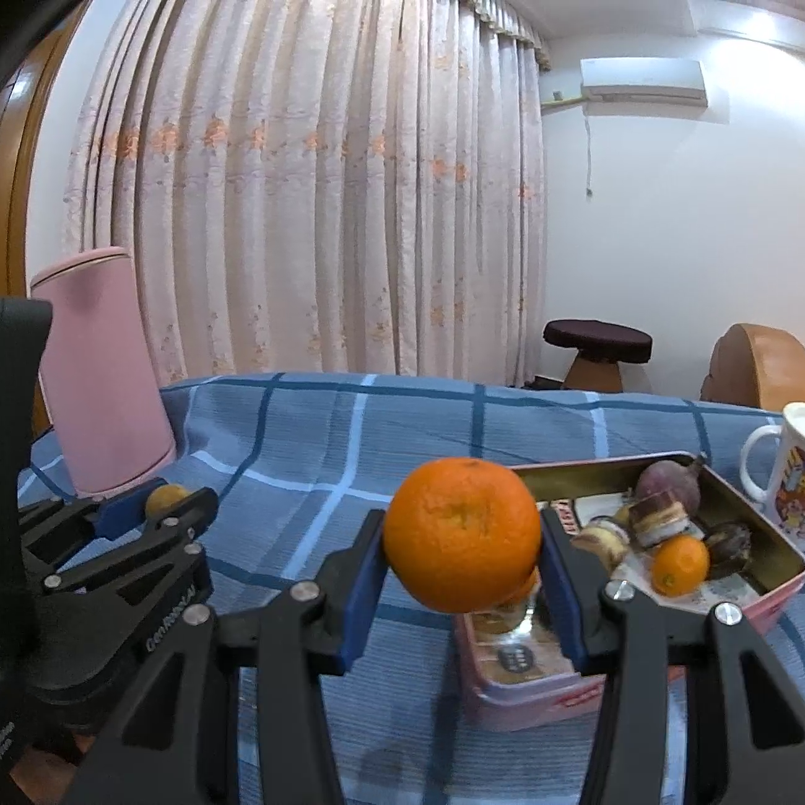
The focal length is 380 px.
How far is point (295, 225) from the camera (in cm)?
101.4
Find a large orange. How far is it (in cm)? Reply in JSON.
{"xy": [462, 524], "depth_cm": 9.4}
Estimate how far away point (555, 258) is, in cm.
235.9
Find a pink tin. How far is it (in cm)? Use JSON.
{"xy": [524, 661], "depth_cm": 15.9}
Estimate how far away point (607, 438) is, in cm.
30.3
